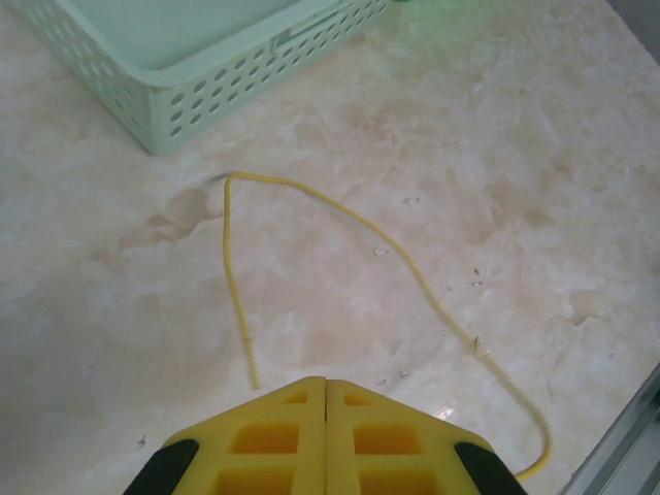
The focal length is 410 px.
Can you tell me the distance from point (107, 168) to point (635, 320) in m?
0.413

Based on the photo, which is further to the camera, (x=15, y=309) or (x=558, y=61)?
(x=558, y=61)

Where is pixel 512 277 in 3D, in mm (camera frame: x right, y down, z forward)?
(144, 21, 307)

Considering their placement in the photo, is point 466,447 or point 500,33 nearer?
point 466,447

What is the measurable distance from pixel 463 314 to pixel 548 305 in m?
0.079

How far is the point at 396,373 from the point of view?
253 millimetres

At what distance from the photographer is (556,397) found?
28.3cm

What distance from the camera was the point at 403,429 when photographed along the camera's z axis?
71 millimetres

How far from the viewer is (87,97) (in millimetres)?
249

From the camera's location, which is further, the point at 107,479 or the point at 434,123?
the point at 434,123

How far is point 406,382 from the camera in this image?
0.253 metres

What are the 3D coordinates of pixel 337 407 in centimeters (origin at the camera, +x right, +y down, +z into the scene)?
(0.3, 2.9, 7.6)

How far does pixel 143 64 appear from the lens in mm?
267

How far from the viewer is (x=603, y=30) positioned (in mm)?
475

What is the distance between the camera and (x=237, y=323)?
0.766 ft

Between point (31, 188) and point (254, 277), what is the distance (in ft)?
0.436

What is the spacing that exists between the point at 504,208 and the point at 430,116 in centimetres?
9.8

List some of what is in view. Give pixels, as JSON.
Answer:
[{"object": "yellow cable", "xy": [228, 248]}, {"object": "mint basket", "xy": [205, 84]}]
